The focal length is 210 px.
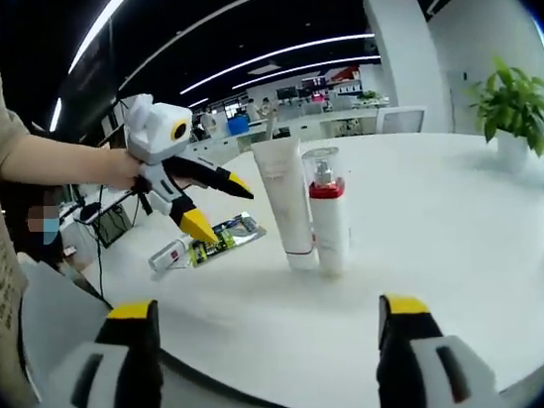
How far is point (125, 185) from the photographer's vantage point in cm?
23.7

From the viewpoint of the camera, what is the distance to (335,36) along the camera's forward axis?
3.379 meters

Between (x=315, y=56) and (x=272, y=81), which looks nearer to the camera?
(x=315, y=56)

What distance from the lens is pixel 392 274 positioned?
23.6 centimetres

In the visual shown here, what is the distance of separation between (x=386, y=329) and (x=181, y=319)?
28.4cm

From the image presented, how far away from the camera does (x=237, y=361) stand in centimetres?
18.1

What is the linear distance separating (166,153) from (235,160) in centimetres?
97.7

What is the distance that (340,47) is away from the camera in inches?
174.57

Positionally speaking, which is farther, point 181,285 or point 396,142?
point 396,142

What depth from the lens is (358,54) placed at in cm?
441.5

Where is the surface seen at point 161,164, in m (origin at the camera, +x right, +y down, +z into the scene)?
(-0.140, -0.050, 0.234)

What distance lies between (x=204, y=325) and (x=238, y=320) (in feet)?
0.162

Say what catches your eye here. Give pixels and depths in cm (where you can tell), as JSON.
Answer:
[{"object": "white tube", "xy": [283, 206], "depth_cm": 25.8}, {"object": "red collar", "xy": [327, 190], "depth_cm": 21.9}, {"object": "red label", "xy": [167, 256], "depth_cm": 37.8}, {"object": "green-and-black tube", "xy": [222, 238]}, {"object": "potted plant", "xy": [517, 103]}]

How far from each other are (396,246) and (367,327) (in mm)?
149

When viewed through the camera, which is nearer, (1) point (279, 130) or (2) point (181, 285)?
(2) point (181, 285)

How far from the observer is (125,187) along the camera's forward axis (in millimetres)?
240

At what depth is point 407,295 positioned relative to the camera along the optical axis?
0.198 meters

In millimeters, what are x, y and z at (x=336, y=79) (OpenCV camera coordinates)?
(1978, -3810, 5344)
